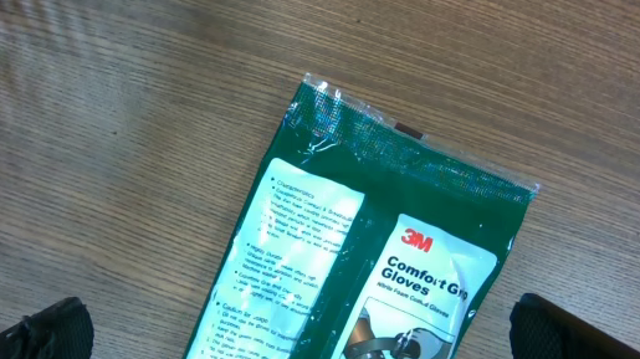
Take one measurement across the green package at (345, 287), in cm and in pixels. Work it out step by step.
Actual size ≈ 13.4 cm
Edge pixels: (233, 233), (459, 342)
Size in pixels = √((459 - 233)² + (342 - 233)²) = 251 px
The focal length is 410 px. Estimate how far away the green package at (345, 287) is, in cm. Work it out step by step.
Distance = focal length · actual size / size in pixels = 410 · 13.4 / 251 = 21.9 cm
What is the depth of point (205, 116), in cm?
21.4
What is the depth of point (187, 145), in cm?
21.4
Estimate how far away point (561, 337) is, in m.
0.077
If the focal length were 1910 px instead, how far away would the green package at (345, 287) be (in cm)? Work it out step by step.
Distance = focal length · actual size / size in pixels = 1910 · 13.4 / 251 = 102.0 cm
